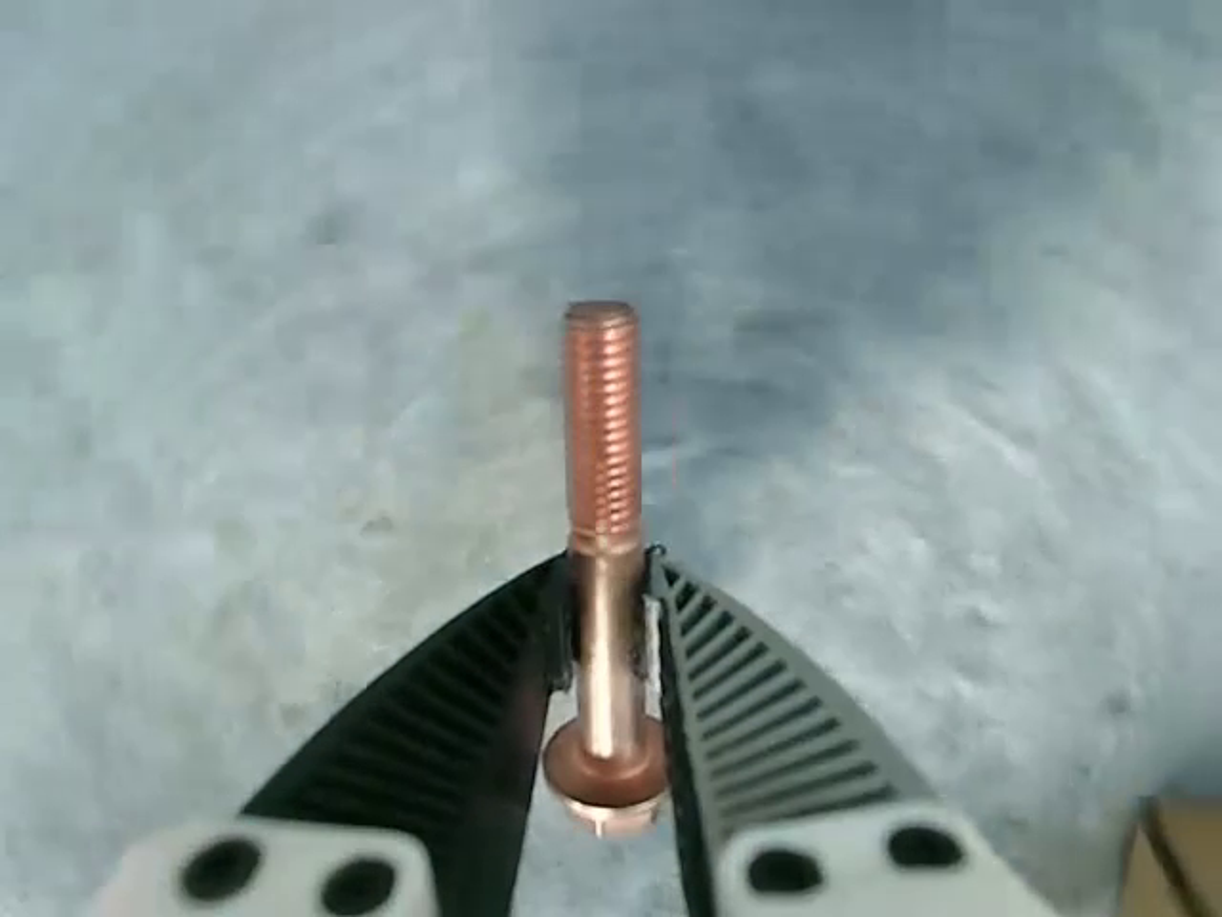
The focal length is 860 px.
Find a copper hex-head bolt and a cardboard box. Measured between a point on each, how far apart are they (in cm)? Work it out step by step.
Copper hex-head bolt: at (604, 763), depth ≈ 12.5 cm
Cardboard box: at (1173, 879), depth ≈ 14.2 cm
Offset across the image ≈ 9.8 cm
Depth offset = 14.2 − 12.5 = 1.7 cm
Total distance = √(offset across the image² + depth offset²) = √(9.8² + 1.7²) = 9.9 cm
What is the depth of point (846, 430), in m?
0.128
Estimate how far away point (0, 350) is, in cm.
13.1
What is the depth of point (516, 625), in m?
0.115
